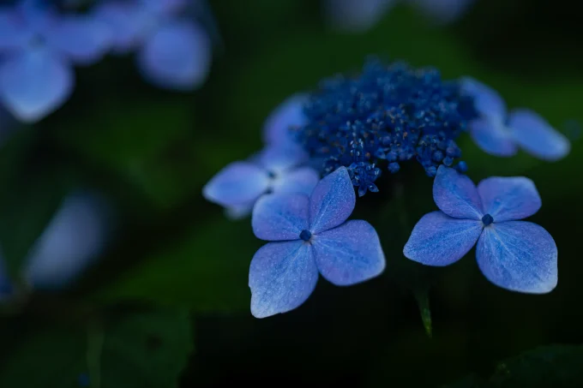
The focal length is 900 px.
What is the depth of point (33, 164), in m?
0.335
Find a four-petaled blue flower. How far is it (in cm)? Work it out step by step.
Position in the image: (490, 231)
Opposite edges: (434, 199), (555, 262)
Apparent size = √((555 − 434)² + (262 − 199)²) = 136 px
Actual size ≈ 3.6 cm
Depth = focal length × actual size / apparent size = 900 × 3.6 / 136 = 23.8 cm
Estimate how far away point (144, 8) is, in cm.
34.5
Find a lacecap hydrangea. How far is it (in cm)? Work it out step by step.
Position in the image: (365, 154)
Opposite edges: (211, 200), (566, 152)
Apparent size = √((566 − 211)² + (200 − 152)²) = 358 px
Actual size ≈ 10.1 cm
Depth = focal length × actual size / apparent size = 900 × 10.1 / 358 = 25.4 cm
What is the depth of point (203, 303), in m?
0.282
